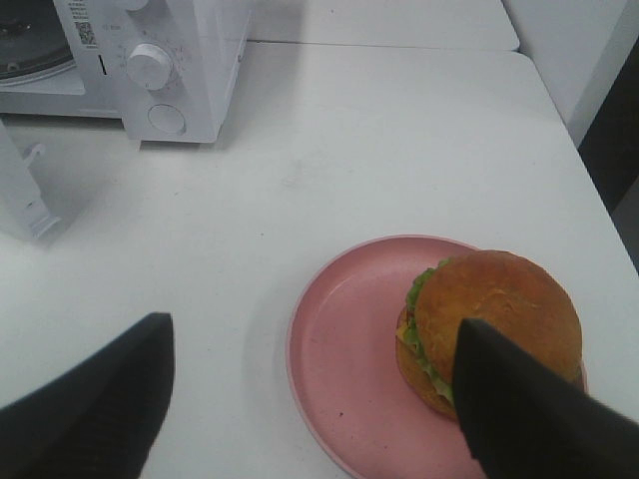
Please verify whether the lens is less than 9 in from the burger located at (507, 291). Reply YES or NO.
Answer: NO.
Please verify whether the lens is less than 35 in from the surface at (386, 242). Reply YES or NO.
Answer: YES.
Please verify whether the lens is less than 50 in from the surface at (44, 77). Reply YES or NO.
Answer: YES.
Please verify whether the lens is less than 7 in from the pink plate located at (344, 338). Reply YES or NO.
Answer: NO.
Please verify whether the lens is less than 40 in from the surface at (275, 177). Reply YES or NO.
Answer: YES.
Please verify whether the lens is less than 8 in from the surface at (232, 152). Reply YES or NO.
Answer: NO.
